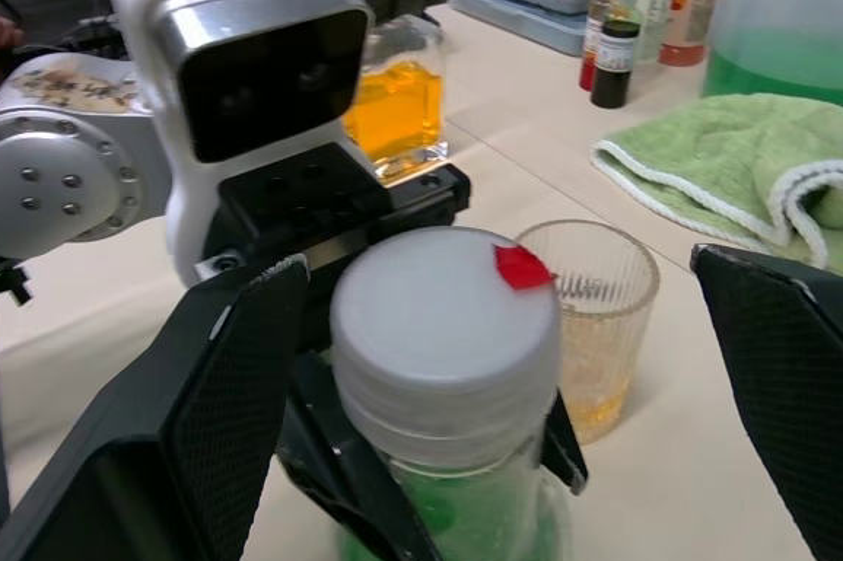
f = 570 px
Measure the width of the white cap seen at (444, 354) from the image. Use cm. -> Best guess: 3.6 cm.
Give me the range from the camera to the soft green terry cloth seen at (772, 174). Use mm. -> Roughly 399 mm from the viewpoint.
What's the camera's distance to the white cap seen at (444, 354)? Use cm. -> Somewhere near 8.6 cm.
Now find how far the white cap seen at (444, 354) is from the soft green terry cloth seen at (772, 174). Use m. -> 0.393 m
